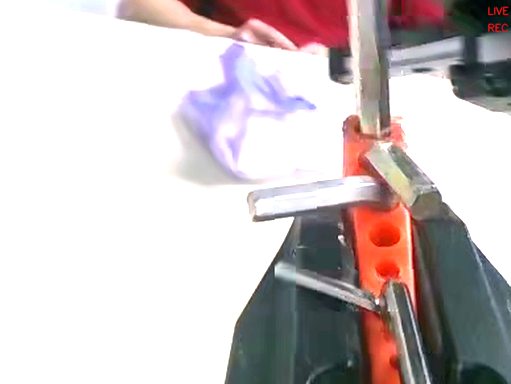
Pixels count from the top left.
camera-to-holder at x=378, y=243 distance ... 0.08 metres
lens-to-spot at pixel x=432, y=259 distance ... 0.07 metres
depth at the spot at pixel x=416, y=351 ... 0.06 metres
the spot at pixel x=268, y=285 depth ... 0.07 metres
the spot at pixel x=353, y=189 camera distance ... 0.08 metres
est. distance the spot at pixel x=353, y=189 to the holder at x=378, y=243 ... 0.01 metres
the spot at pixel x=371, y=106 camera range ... 0.08 metres
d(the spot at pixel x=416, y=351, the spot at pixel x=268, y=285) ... 0.02 metres
